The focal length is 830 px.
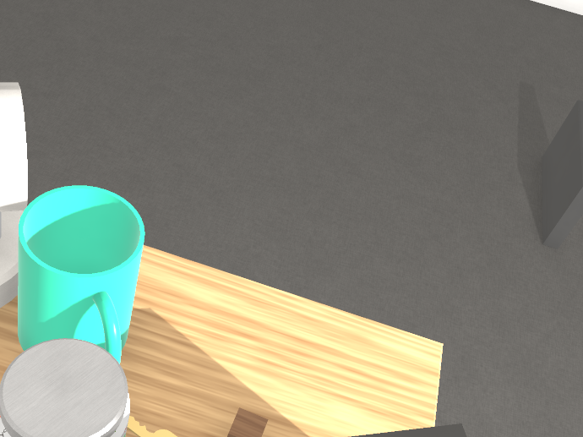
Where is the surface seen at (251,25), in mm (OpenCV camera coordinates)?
(-115, -551, 2369)

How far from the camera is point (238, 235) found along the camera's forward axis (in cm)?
181.6

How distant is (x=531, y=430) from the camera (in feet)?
5.41

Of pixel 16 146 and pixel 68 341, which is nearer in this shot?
pixel 68 341

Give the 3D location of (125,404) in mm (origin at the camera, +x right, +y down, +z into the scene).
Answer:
(-94, 105, 471)

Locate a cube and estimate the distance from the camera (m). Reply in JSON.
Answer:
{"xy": [245, 431], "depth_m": 0.574}

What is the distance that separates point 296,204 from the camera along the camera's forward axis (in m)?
1.93

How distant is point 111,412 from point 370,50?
2086 millimetres

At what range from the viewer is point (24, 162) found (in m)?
0.53

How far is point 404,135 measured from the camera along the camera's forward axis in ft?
7.21

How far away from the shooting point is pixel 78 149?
6.153ft

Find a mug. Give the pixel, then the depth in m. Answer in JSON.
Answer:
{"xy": [78, 246], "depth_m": 0.611}

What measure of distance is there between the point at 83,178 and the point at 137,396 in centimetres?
128.7

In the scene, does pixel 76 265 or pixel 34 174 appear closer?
pixel 76 265

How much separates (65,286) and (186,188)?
53.43 inches

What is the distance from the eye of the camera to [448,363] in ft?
5.62

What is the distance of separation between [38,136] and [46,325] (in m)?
1.40

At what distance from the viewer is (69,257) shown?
61.8cm

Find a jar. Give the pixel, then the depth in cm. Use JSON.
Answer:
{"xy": [63, 405], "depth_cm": 46.0}

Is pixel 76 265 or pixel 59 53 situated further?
pixel 59 53
